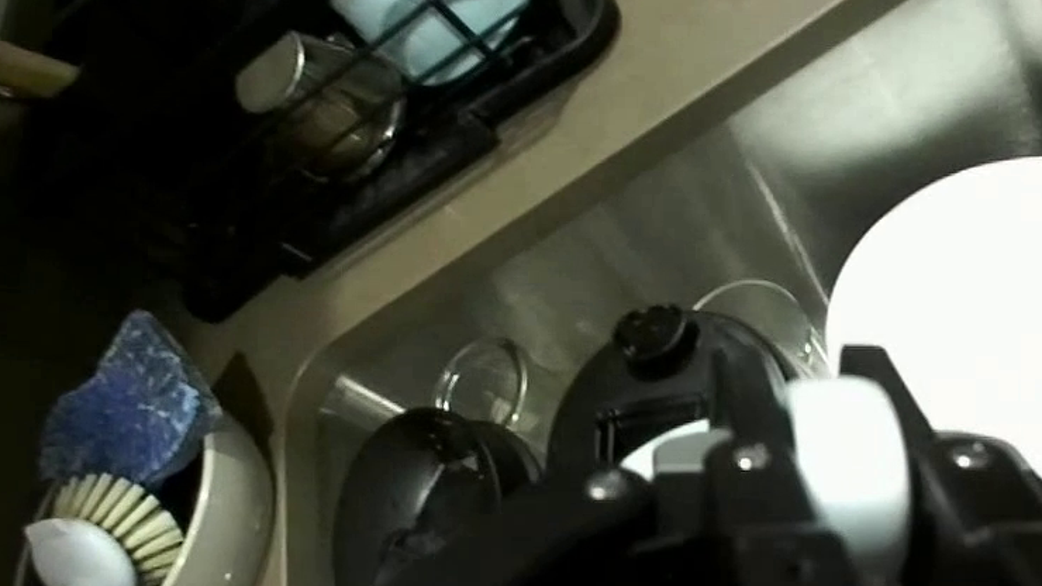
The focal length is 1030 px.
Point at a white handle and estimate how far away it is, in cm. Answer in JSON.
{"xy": [849, 465], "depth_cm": 13.4}
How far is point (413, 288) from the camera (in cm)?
48.5
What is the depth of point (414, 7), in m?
0.456
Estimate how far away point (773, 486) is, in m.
0.122
